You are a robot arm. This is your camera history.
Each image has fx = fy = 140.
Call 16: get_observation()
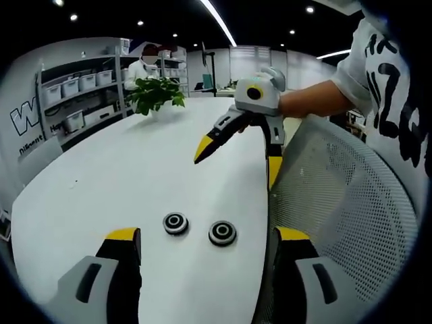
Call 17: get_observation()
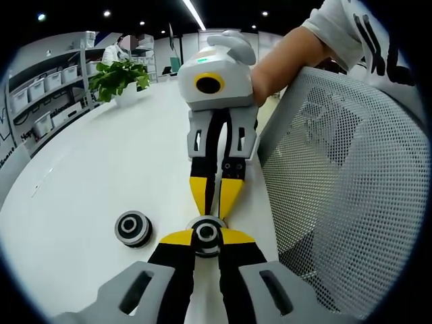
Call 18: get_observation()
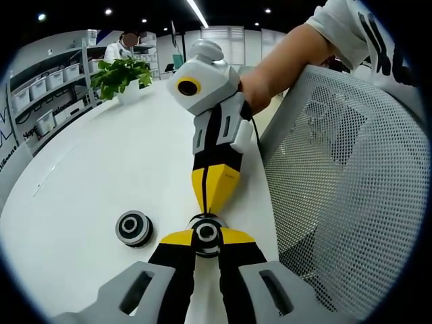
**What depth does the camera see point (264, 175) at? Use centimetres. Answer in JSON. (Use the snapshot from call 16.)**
{"answer_cm": 35.0}

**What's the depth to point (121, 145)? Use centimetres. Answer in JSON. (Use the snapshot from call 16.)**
{"answer_cm": 55.9}

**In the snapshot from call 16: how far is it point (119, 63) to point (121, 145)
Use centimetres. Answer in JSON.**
{"answer_cm": 224.9}

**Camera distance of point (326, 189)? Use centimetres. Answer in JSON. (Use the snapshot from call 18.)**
{"answer_cm": 12.4}

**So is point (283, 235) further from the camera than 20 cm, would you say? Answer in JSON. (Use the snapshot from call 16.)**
{"answer": false}

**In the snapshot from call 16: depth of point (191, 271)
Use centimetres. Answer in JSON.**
{"answer_cm": 16.3}

